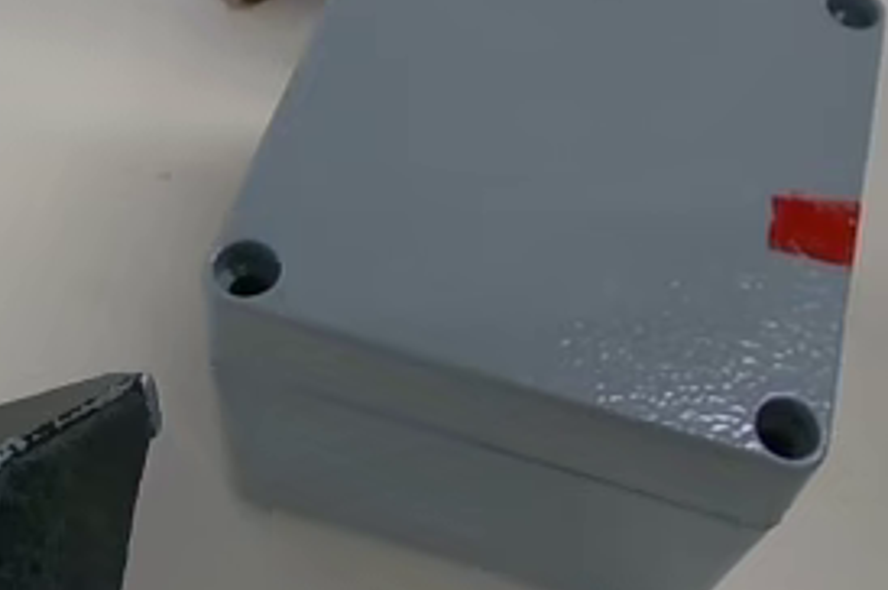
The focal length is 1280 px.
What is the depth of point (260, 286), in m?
0.15
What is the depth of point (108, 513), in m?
0.09
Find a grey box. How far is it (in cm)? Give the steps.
Pixel: (533, 260)
Opposite edges: (256, 153), (842, 330)
Apparent size = √((842 − 256)² + (330 − 153)²) = 612 px
Actual size ≈ 7.2 cm
Distance = focal length × actual size / apparent size = 1280 × 7.2 / 612 = 15.1 cm
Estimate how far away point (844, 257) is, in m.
0.15
